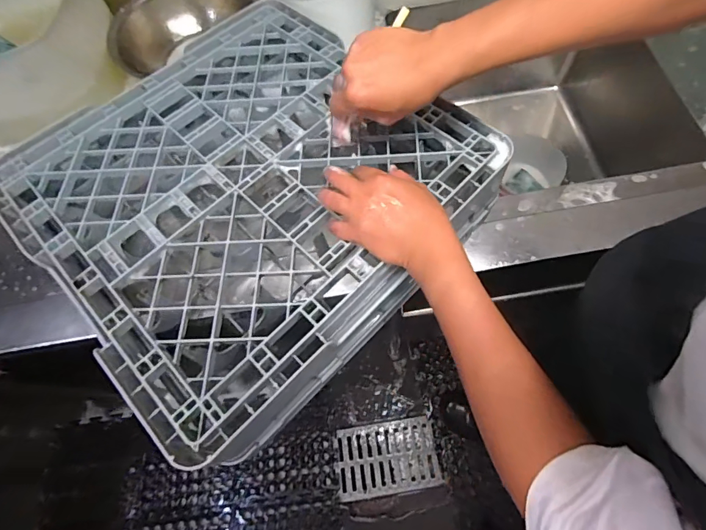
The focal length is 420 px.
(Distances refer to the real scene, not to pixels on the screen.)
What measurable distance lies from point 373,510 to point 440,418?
32.3 centimetres

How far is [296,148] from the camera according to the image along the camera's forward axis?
539 mm

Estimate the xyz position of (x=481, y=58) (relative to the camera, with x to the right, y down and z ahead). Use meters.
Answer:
(0.118, -0.189, 0.362)

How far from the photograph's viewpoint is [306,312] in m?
0.44

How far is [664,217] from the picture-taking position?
0.57 metres

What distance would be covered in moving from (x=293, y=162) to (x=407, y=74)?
0.644ft

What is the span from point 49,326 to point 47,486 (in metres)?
0.97

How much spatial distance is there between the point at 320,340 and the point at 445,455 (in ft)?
3.38

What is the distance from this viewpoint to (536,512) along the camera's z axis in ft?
0.98

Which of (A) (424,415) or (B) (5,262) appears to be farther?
(A) (424,415)

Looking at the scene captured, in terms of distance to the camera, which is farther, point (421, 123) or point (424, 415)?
point (424, 415)

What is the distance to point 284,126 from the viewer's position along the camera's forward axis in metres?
0.55

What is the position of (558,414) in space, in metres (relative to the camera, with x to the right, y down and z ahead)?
(0.170, 0.122, 0.341)

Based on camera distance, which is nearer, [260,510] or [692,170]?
[692,170]

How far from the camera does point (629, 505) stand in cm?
25.8

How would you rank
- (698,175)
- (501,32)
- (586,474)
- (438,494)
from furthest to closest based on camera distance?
(438,494) > (698,175) > (501,32) > (586,474)

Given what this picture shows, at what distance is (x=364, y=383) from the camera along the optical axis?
1.38m

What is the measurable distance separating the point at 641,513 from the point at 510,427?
10.2 cm

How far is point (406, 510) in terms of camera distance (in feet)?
4.12

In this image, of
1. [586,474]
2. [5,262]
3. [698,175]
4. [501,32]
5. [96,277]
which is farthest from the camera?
[5,262]

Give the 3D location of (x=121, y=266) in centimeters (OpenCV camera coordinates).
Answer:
(-25.5, -0.1, 48.8)

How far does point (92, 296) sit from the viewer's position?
1.608 feet

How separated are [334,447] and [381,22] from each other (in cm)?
117.9
